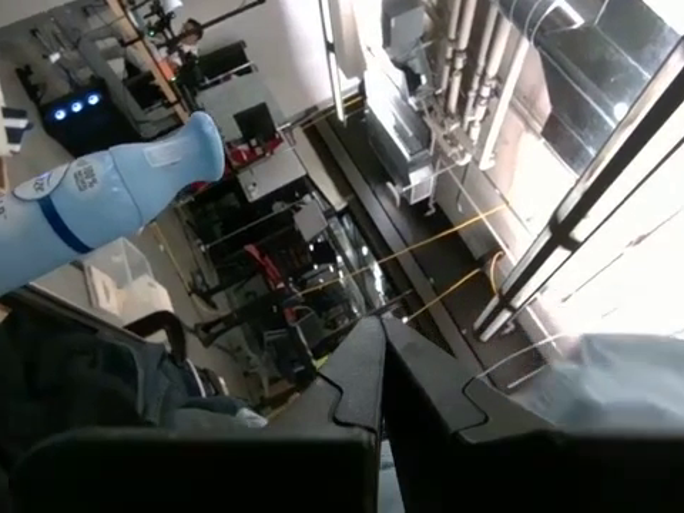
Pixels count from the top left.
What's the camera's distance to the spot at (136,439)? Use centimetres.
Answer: Roughly 3 centimetres.
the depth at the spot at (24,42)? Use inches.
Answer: Roughly 131 inches.
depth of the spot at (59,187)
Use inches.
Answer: Roughly 12 inches.
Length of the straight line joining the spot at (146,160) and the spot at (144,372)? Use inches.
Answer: Roughly 10 inches.
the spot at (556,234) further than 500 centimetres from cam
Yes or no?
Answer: No.
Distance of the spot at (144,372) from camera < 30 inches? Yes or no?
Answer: Yes.
